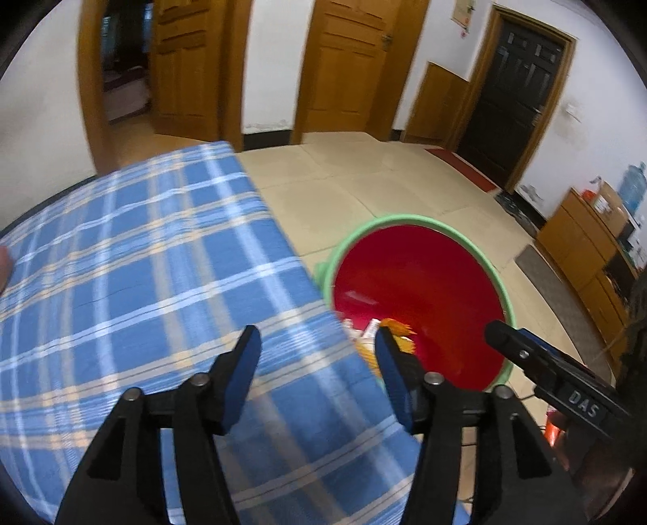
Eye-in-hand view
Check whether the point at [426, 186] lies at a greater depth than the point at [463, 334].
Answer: yes
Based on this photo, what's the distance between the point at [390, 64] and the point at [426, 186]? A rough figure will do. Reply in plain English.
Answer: About 115 cm apart.
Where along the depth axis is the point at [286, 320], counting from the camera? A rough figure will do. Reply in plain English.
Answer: It's roughly 18 cm from the lens.
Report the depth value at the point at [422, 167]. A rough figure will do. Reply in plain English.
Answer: It's 180 cm away.
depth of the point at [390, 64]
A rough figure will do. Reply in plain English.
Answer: About 152 cm.
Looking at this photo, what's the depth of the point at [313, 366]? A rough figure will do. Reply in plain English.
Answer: 16 cm or so.
